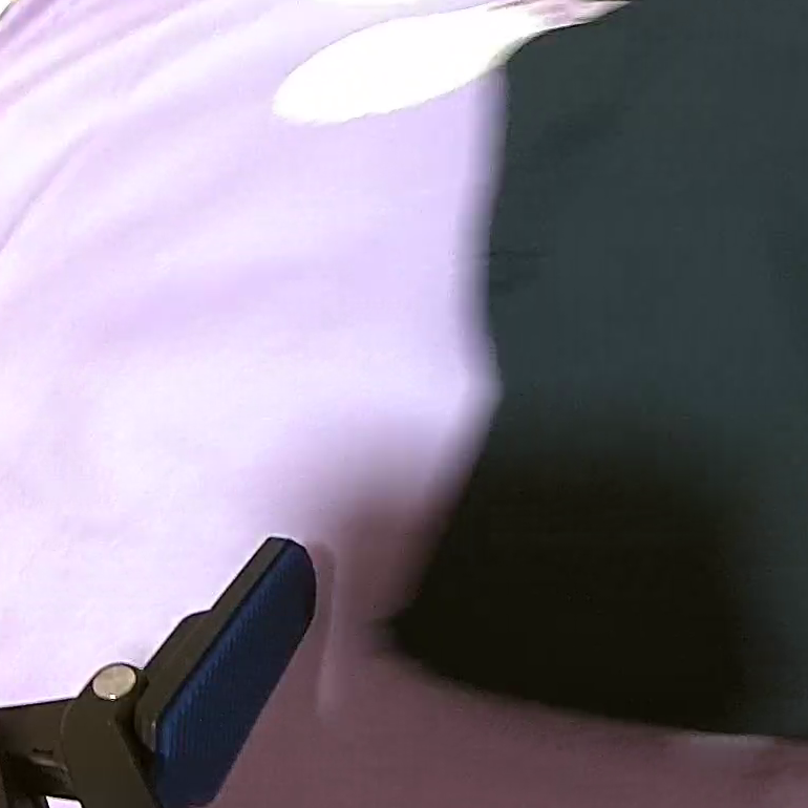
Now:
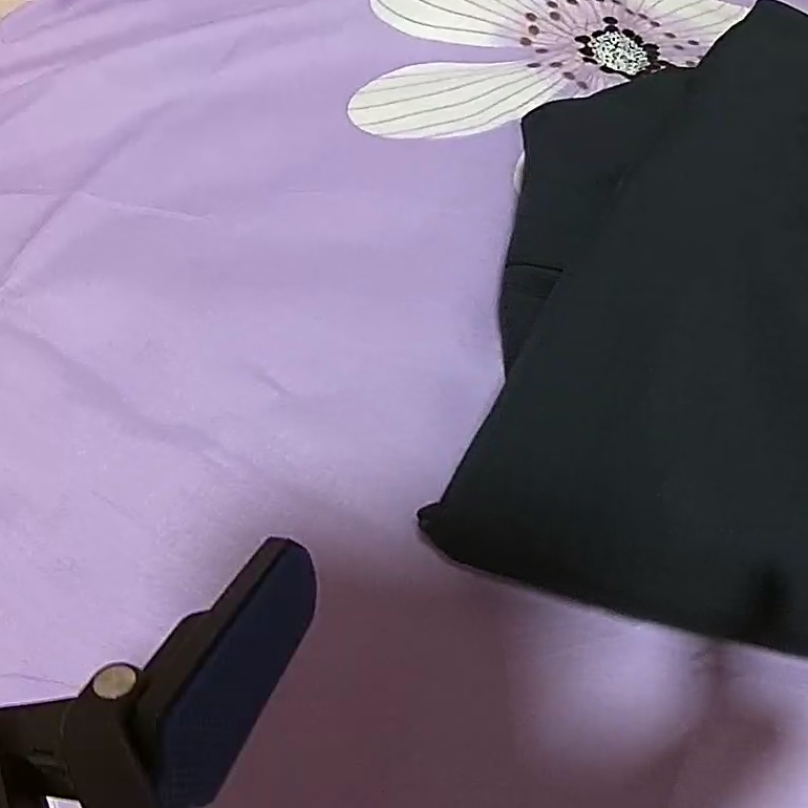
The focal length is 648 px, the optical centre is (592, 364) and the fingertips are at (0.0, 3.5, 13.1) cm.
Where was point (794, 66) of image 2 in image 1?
out of view
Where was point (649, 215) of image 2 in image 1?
[664, 152]
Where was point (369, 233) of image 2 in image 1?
[311, 240]
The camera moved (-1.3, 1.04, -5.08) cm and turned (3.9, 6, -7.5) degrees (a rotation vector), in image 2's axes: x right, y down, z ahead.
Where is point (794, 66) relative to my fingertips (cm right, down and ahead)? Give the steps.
Same point in image 1: out of view, so can't triangulate
Depth ≈ 28.9 cm
Right of the camera ≈ 10.2 cm
Down from the camera ≈ -15.0 cm
Offset = (right, down, depth) − fingertips = (10.2, -15.0, 28.9) − (0.0, 3.5, 13.1) = (10.2, -18.5, 15.8) cm
Would the fingertips close on that exact spot? no
